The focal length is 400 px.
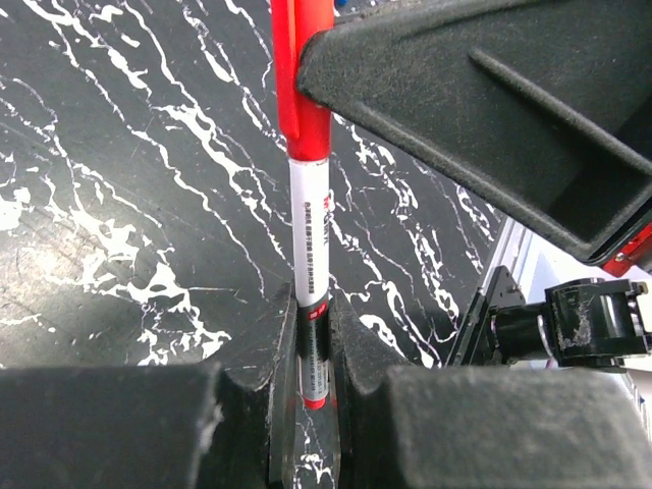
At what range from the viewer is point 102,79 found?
24.3 centimetres

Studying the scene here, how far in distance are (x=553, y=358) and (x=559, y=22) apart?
0.412m

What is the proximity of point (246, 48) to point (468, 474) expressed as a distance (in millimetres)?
359

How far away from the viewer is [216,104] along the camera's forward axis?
29.5 cm

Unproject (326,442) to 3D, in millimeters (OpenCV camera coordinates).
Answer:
(5, 138, 280)

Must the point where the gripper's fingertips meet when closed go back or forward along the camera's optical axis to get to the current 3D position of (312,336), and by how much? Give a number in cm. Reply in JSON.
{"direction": "back", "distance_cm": 2.1}

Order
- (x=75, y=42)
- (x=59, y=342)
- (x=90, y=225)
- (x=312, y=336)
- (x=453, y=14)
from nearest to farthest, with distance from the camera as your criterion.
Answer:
(x=453, y=14) → (x=312, y=336) → (x=59, y=342) → (x=90, y=225) → (x=75, y=42)

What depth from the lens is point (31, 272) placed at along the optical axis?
19.4 cm

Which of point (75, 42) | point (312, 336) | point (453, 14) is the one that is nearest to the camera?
point (453, 14)

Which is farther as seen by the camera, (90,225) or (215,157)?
(215,157)

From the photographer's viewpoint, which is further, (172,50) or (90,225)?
(172,50)

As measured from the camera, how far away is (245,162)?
0.298 metres

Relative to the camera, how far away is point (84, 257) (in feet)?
0.692

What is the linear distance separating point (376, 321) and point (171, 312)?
179mm

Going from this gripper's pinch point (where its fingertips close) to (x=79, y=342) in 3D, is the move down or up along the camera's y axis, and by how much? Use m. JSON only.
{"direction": "down", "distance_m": 0.029}

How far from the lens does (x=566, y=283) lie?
397 mm

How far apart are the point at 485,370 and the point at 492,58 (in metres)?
0.072

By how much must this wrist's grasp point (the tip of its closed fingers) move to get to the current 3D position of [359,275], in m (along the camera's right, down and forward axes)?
(0.037, 0.006, 0.199)

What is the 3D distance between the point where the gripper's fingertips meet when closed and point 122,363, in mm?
126

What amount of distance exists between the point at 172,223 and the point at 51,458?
9.13 inches

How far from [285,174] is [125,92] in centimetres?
12.6

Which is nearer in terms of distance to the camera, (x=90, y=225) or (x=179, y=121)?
(x=90, y=225)

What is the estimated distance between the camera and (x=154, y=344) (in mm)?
222

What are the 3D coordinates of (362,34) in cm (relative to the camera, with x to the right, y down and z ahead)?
(0.8, -4.1, 7.7)

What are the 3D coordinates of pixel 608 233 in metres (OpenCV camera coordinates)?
(0.068, -0.003, 0.092)

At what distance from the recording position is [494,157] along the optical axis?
0.094m

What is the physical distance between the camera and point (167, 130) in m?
0.263
